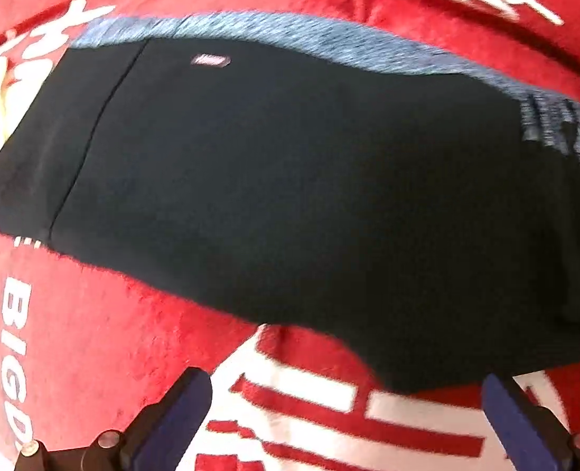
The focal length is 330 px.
What's the depth to the spot at (x=225, y=109) (centimeters)? -> roughly 20.0 centimetres
i need the depth for the spot at (x=278, y=159)
(in centimeters) -> roughly 18.7 centimetres
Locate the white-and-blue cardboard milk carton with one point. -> white-and-blue cardboard milk carton not visible
the spot at (x=213, y=302) vs the small tag near (x=209, y=59), which is further away -> the small tag near (x=209, y=59)
